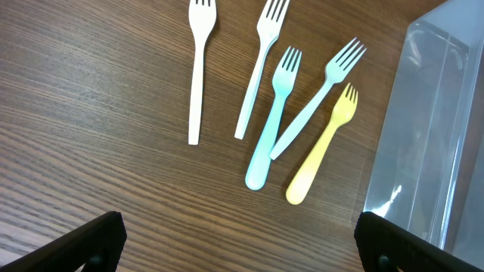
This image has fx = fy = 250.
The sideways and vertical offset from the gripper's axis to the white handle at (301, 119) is 7 centimeters to the right and 3 centimeters down.
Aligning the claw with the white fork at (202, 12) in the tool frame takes 4 centimeters to the left and 8 centimeters up.
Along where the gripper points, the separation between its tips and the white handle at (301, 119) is 18 centimeters.
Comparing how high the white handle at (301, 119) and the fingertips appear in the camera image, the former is higher.
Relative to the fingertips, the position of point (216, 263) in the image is lower.
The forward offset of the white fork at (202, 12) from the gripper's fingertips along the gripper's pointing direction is 21 centimeters.
